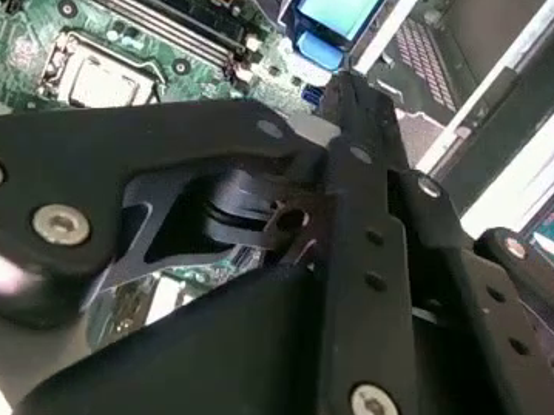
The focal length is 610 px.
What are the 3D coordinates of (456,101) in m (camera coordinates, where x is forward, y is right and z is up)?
(0.263, 0.079, 0.047)

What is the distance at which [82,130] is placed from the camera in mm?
89

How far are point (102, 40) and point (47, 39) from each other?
3.5cm

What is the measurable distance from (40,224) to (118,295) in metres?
0.386

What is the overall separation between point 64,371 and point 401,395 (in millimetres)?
36

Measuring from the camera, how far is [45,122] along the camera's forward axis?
0.086 metres

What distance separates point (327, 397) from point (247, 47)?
307 mm

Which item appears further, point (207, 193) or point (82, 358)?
point (207, 193)

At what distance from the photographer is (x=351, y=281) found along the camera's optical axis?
81 mm

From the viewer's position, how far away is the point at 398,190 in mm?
122

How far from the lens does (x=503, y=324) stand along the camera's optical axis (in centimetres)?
8.7

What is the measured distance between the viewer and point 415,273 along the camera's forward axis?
108 mm

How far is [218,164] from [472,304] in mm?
46

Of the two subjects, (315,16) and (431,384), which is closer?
(431,384)

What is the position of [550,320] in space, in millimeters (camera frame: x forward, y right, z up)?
(106, 48, -20)

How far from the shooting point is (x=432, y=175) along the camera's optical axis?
0.773 feet

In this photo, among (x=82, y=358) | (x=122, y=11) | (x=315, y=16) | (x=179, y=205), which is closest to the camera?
(x=82, y=358)

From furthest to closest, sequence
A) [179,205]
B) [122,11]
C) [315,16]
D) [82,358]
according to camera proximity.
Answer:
[122,11]
[315,16]
[179,205]
[82,358]

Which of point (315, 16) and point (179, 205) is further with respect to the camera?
point (315, 16)

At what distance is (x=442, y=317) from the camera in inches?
3.75

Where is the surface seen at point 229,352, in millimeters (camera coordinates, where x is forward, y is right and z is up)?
(72, -5, -17)

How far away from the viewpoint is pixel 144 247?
102 millimetres

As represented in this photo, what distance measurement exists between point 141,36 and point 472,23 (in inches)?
7.75
